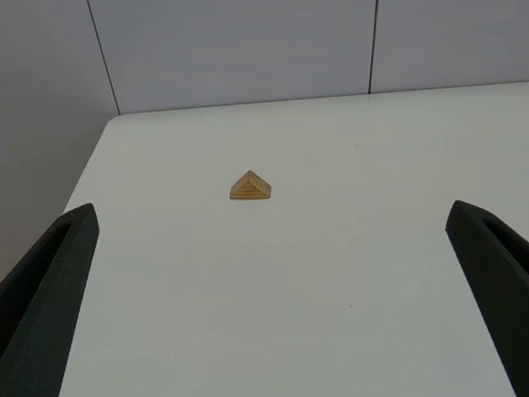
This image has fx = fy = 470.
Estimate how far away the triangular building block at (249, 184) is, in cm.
53.5
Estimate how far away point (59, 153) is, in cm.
80.5
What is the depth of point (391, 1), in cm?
63.5
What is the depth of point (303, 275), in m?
0.44
